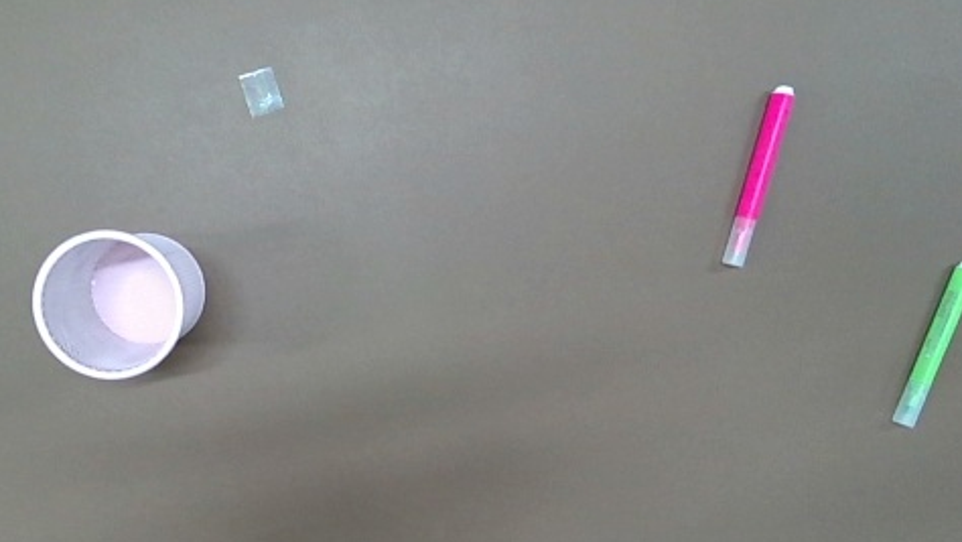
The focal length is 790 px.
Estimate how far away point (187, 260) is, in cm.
53.3
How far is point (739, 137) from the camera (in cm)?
56.7
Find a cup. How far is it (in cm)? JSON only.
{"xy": [118, 295], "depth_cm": 55.4}
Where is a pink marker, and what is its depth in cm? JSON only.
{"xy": [776, 116], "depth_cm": 55.8}
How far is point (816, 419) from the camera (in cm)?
60.2
